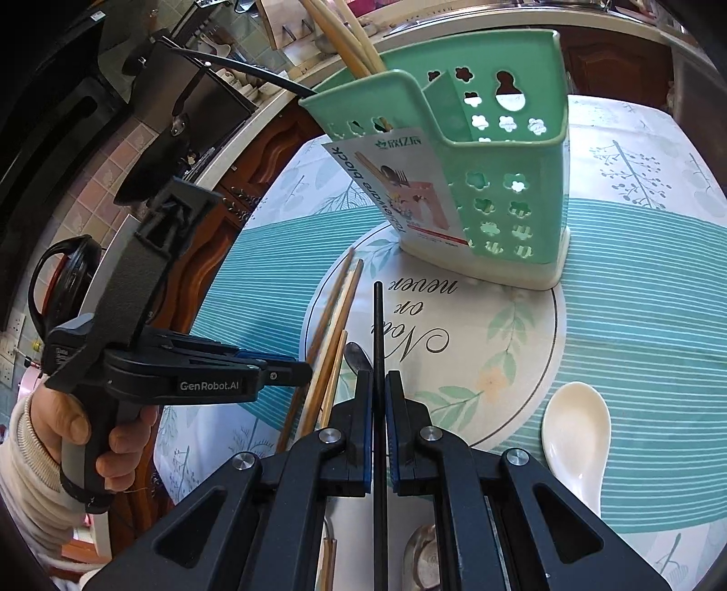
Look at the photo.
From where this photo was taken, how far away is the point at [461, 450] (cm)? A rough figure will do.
7 centimetres
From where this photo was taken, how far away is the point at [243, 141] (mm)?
537 millimetres
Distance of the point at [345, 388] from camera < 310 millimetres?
yes
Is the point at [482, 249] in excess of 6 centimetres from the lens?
yes
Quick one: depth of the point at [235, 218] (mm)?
567 millimetres
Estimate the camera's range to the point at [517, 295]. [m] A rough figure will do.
0.16 metres
